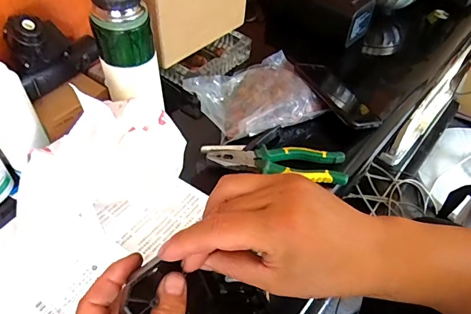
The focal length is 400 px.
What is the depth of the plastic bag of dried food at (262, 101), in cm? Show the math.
Opposite edges: (182, 83), (325, 110)
Physical size across the line of sight ≈ 22.3 cm
Size in the image = √((325 − 182)² + (110 − 83)²) = 146 px
Distance = focal length × physical size ÷ size in the image = 400 × 22.3 ÷ 146 = 61.1 cm
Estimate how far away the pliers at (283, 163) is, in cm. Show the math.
Opposite edges: (205, 157), (346, 174)
Physical size across the line of sight ≈ 20.0 cm
Size in the image = √((346 − 205)² + (174 − 157)²) = 142 px
Distance = focal length × physical size ÷ size in the image = 400 × 20.0 ÷ 142 = 56.3 cm
